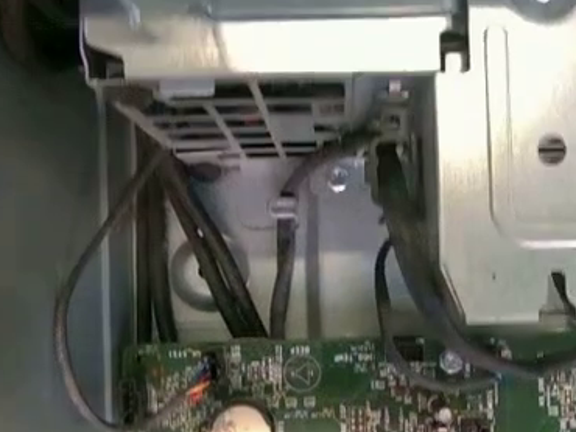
(1) Which one's nearer, the point at 500,108 or the point at 417,317?
(A) the point at 417,317 (B) the point at 500,108
Solution: B
(2) nearer the camera? the point at 389,378 or the point at 386,53
(A) the point at 389,378 (B) the point at 386,53
Solution: B
(3) For this image, determine the depth of the point at 491,294.
(A) 12 centimeters (B) 6 centimeters
Solution: A
(4) Please tell me the depth of the metal drive cage at pixel 551,131 as seen from the camera.
(A) 21 centimeters (B) 13 centimeters
Solution: B
